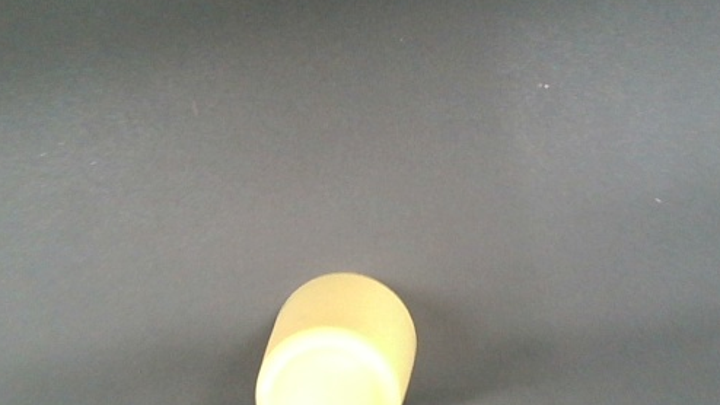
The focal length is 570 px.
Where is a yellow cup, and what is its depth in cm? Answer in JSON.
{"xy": [335, 372], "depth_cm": 21.3}
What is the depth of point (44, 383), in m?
0.31
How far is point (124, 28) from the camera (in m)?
0.28
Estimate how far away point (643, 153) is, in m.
0.28
